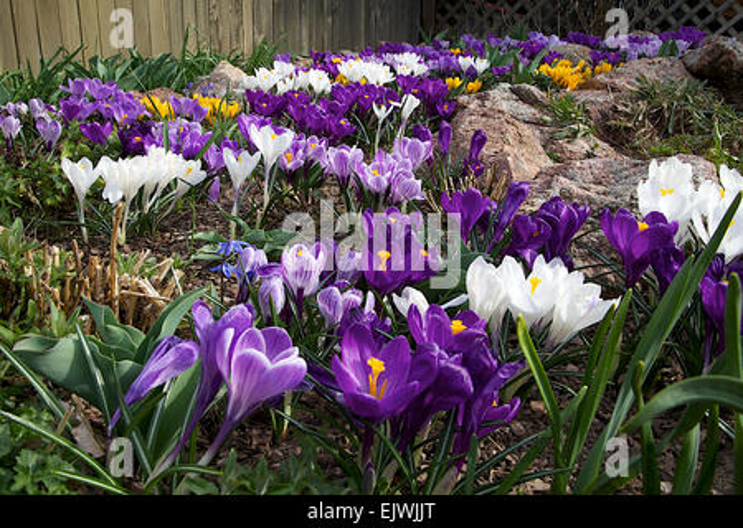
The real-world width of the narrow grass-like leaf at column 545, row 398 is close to 0.3 inches.
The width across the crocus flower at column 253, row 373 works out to 1.9 inches.
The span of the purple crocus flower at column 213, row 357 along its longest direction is 4.0 inches.
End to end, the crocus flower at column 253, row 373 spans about 3.5 inches.
